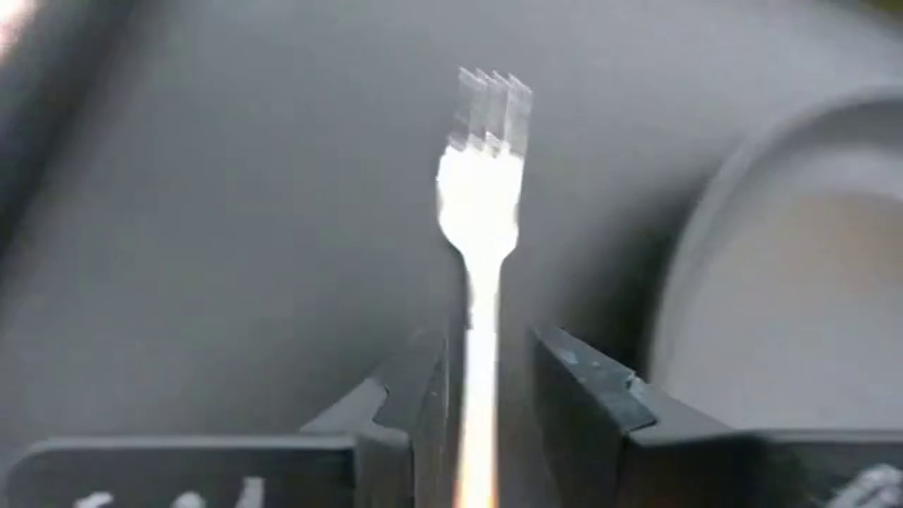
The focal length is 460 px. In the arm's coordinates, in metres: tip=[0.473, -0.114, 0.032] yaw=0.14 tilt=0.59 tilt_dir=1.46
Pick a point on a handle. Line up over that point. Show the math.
Handle: at (477, 409)
Spot straight below the gripper: (462, 339)
Error right in the image ≈ 0.005 m
Error up in the image ≈ -0.022 m
Image right, in the arm's axes = (cos(yaw), sin(yaw)) = (cos(0.14), sin(0.14)) = (0.990, 0.140)
Image up, in the arm's axes = (-sin(yaw), cos(yaw)) = (-0.140, 0.990)
Move = error right × image right + error up × image up = 0.005 × (0.990, 0.140) + (-0.022) × (-0.140, 0.990) = (0.008, -0.021) m
Target = tip + move = (0.473, -0.114) + (0.008, -0.021) = (0.481, -0.135) m
Distance to move = √(0.008² + (-0.021)²) = 0.022 m
Lined up already (within 0.02 m)? 0.022 ≥ 0.02, so no
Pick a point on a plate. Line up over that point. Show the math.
Plate: at (790, 282)
Spot straight below the gripper: (462, 339)
Error right in the image ≈ 0.133 m
Error up in the image ≈ 0.023 m
Image right, in the arm's axes = (cos(yaw), sin(yaw)) = (cos(0.14), sin(0.14)) = (0.990, 0.140)
Image up, in the arm's axes = (-sin(yaw), cos(yaw)) = (-0.140, 0.990)
Move = error right × image right + error up × image up = 0.133 × (0.990, 0.140) + 0.023 × (-0.140, 0.990) = (0.128, 0.041) m
Target = tip + move = (0.473, -0.114) + (0.128, 0.041) = (0.601, -0.073) m
Distance to move = √(0.128² + 0.041²) = 0.134 m
Lined up already (within 0.02 m)? 0.134 ≥ 0.02, so no
